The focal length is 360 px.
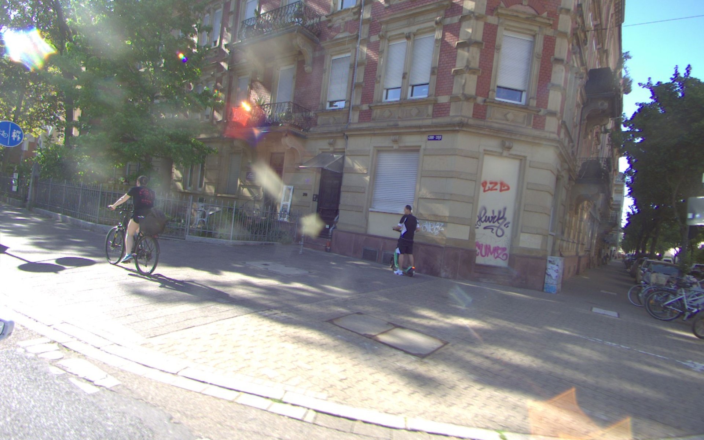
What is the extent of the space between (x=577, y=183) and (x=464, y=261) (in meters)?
9.33

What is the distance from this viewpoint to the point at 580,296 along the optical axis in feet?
36.3

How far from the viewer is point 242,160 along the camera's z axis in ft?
54.6

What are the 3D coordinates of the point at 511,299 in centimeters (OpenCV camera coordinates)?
(365, 156, 838)

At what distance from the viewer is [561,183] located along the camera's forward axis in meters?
13.2

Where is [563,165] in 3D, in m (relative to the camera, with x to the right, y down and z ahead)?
(7.18, -2.11, 12.39)

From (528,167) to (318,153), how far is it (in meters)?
7.34

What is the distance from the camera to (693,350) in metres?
6.16

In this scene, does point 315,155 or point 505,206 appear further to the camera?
point 315,155

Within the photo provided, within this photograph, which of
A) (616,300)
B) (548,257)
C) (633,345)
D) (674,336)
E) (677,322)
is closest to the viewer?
(633,345)

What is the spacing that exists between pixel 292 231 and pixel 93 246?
6.61m

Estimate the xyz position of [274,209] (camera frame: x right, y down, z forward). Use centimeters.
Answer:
(-335, -85, 1539)

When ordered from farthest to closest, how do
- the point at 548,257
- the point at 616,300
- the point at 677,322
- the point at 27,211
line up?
the point at 27,211
the point at 616,300
the point at 548,257
the point at 677,322

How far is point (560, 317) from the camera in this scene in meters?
7.22

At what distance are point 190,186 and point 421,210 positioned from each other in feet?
45.5

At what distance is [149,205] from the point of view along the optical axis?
648 centimetres

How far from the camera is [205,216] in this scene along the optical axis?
16.4m

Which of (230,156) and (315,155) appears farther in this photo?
(230,156)

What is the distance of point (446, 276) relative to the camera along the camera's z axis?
33.9 feet

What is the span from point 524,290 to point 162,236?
30.4ft

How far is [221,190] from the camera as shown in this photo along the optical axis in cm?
1746

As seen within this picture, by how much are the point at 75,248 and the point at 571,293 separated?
13831mm

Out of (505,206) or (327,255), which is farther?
(327,255)
